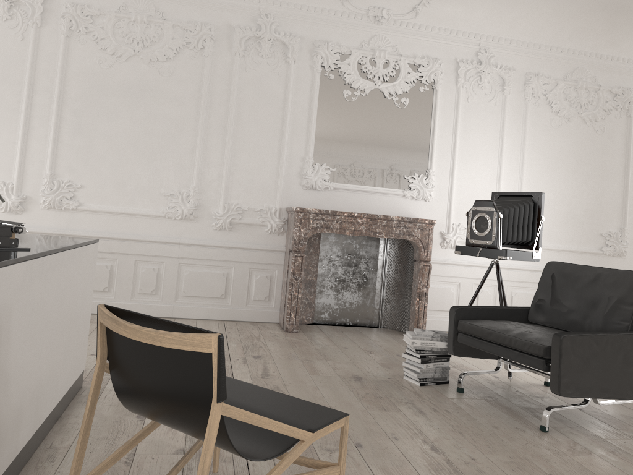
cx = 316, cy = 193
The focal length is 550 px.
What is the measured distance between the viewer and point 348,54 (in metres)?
6.11

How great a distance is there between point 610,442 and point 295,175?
12.4 ft

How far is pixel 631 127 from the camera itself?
676 cm

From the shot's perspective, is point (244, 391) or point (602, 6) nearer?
point (244, 391)

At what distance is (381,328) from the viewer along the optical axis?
19.8 ft

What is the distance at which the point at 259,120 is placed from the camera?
19.3 ft

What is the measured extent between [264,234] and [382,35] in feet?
8.53

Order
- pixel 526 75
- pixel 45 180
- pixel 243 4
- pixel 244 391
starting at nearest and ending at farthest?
pixel 244 391 < pixel 45 180 < pixel 243 4 < pixel 526 75

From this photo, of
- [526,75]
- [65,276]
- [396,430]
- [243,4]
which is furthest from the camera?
[526,75]

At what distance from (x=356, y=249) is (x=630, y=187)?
3563 mm

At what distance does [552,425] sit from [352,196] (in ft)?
10.6

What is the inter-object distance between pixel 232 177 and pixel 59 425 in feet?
11.2

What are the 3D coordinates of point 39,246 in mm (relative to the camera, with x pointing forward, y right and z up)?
(2443, -1237, -235)

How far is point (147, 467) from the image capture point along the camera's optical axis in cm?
232

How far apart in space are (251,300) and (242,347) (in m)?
1.21

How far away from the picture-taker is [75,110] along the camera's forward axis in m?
5.51

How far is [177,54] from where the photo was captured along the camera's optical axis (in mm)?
5728

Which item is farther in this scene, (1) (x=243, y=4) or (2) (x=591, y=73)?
(2) (x=591, y=73)

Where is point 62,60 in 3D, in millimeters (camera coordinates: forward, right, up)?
(5480, -2545, 1338)

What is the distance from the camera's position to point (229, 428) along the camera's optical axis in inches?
74.5

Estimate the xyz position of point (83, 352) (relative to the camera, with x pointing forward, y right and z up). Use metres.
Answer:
(3.21, -1.37, -0.93)

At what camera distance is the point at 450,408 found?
3.47 metres

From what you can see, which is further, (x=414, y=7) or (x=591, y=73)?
(x=591, y=73)
